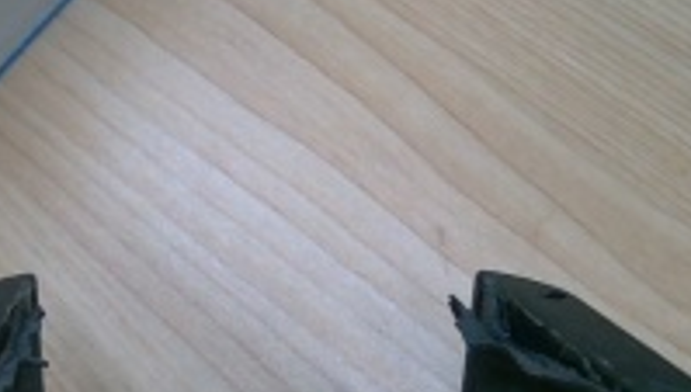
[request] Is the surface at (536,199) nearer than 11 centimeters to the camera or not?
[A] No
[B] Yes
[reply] [A]
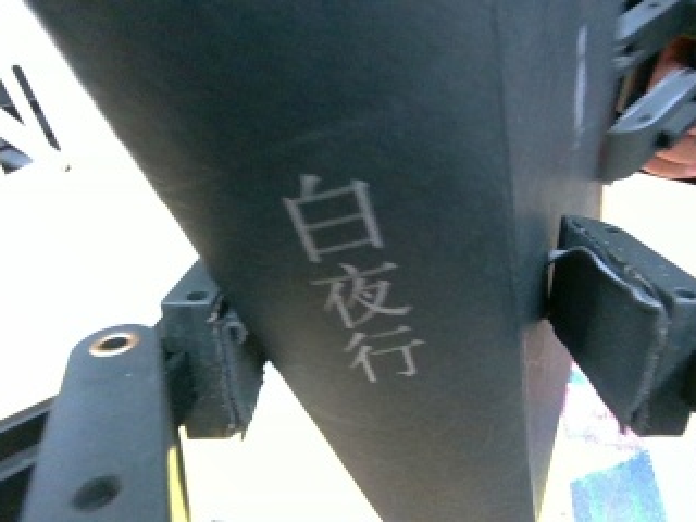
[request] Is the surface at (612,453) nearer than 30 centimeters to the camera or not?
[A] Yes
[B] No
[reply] [A]
